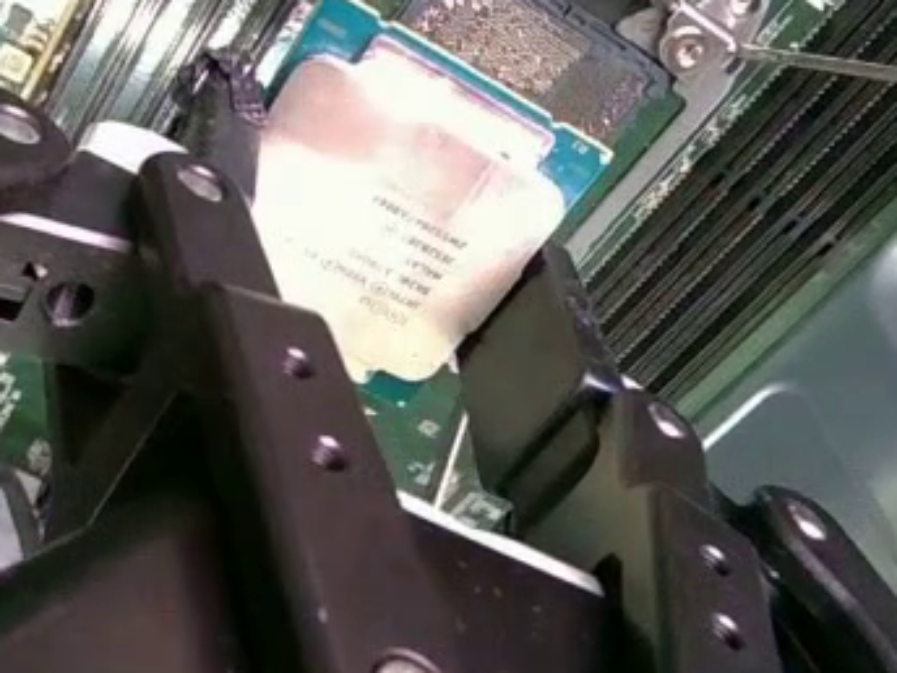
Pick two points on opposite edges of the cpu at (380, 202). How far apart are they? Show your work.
Real span ≈ 4.3 cm
Opposite edges: (262, 131), (512, 281)
Apparent span = sqrt((512 - 262)^2 + (281 - 131)^2) = 292 px
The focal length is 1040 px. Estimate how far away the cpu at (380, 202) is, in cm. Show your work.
Distance = focal length * real span / apparent span = 1040 * 4.3 / 292 = 15.3 cm
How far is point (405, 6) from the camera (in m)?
0.20
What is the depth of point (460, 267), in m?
0.15
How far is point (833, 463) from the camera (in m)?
0.21
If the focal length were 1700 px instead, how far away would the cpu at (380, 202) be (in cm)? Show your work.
Distance = focal length * real span / apparent span = 1700 * 4.3 / 292 = 25.0 cm
